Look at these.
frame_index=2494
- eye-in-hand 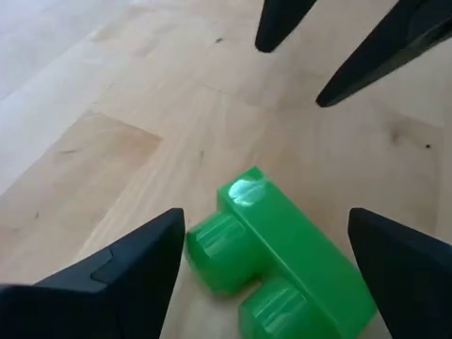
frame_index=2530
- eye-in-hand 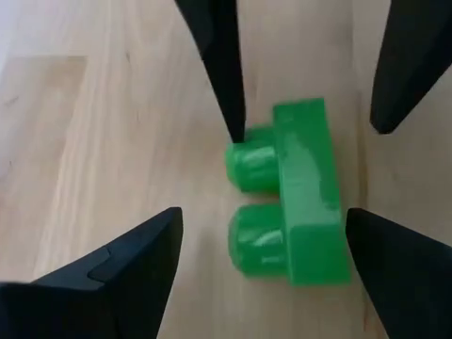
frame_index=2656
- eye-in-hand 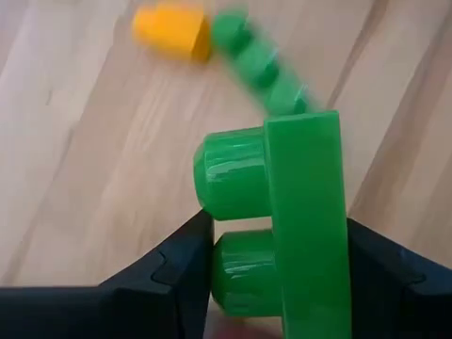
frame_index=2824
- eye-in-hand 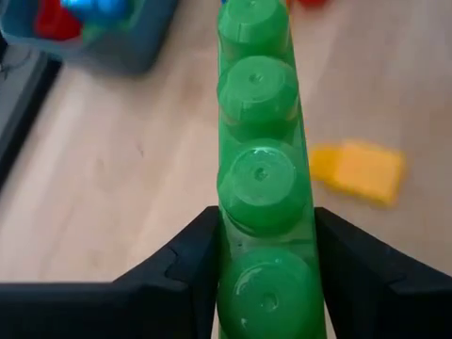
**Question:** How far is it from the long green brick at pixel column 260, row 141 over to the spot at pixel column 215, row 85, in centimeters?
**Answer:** ~21.0 centimetres

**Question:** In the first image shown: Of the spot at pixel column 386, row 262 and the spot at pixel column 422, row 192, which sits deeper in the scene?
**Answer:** The spot at pixel column 422, row 192

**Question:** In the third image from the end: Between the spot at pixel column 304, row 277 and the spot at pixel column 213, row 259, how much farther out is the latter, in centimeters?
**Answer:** ~3.4 centimetres

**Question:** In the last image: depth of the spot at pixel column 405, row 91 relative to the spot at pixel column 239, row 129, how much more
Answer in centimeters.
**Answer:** ~12.2 centimetres

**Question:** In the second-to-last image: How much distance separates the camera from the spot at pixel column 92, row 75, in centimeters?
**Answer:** ~26.8 centimetres

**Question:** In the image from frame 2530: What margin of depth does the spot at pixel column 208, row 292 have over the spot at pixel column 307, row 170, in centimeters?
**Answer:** ~2.5 centimetres

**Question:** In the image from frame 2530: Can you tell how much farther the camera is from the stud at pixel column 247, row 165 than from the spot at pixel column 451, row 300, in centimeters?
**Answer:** ~5.6 centimetres

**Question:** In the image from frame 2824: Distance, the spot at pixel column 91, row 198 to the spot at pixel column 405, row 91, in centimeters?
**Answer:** ~29.7 centimetres

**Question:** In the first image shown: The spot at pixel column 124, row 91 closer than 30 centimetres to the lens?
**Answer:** Yes

